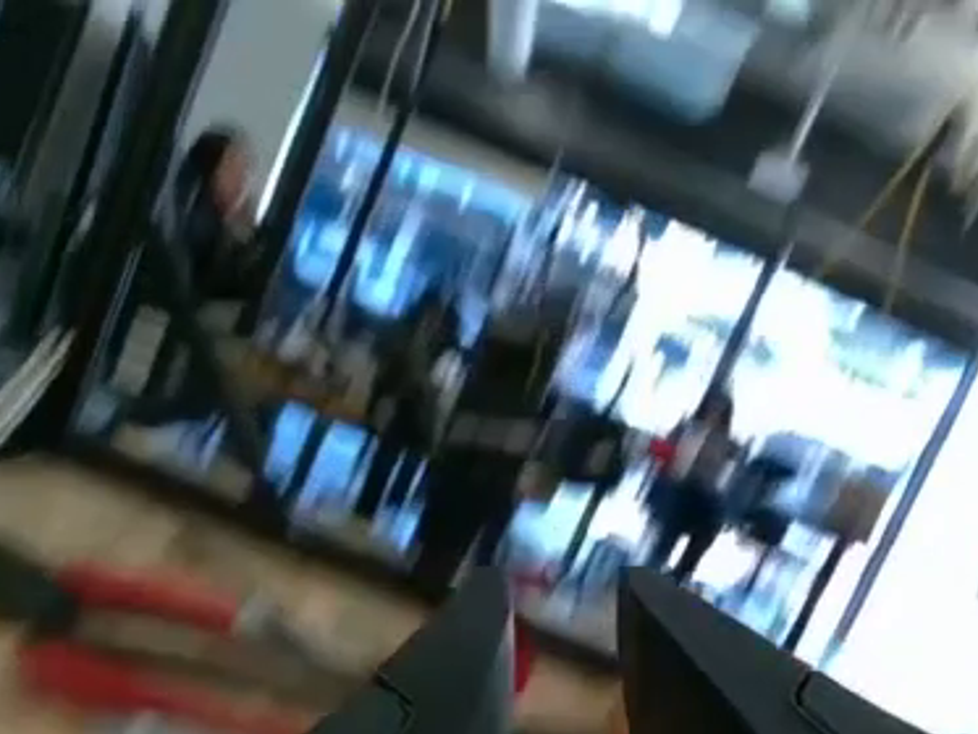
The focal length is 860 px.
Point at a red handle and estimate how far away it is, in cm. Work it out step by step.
Location: (169, 598)
Opposite edges: (57, 578), (235, 613)
Apparent size = sqrt((235 - 57)^2 + (613 - 578)^2) = 181 px
Real size: about 11.5 cm
Depth = focal length * real size / apparent size = 860 * 11.5 / 181 = 54.6 cm
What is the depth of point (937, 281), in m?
3.670
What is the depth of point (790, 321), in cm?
367.5
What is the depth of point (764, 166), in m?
3.550
